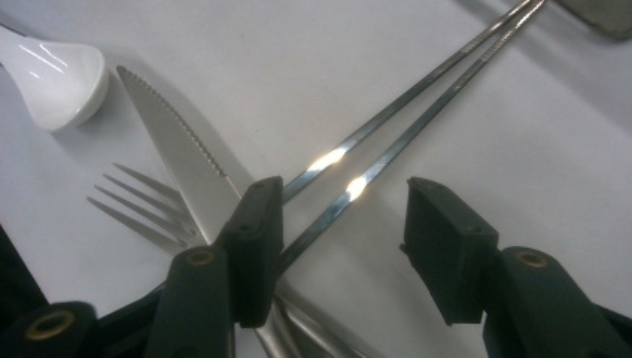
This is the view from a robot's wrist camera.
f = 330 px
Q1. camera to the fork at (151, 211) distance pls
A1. About 14.2 centimetres.

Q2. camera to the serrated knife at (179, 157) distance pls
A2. About 13.3 centimetres.

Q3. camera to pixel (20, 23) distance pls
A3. About 17.1 centimetres.

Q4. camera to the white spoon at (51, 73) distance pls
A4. About 15.0 centimetres.

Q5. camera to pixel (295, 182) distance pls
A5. About 13.6 centimetres.

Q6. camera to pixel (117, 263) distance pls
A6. About 14.0 centimetres.

